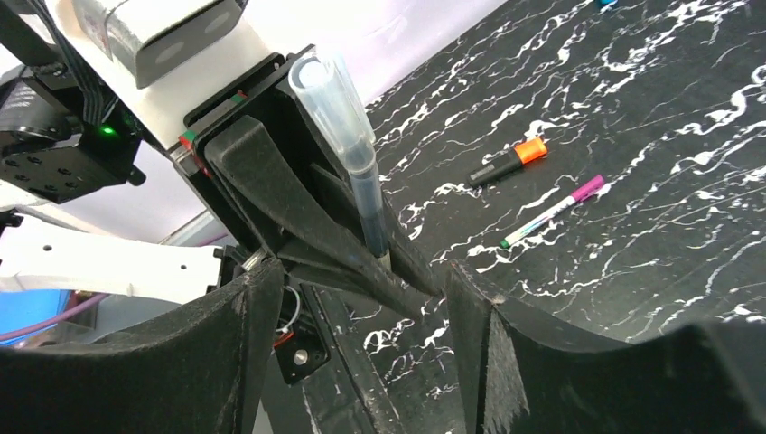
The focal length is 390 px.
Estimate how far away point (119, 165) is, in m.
0.221
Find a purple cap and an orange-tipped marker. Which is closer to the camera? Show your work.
Purple cap: at (592, 187), depth: about 46.0 cm
Orange-tipped marker: at (530, 149), depth: about 51.2 cm
Compare the depths: 46.0 < 51.2
Answer: purple cap
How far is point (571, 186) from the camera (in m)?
0.479
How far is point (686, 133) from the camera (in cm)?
45.4
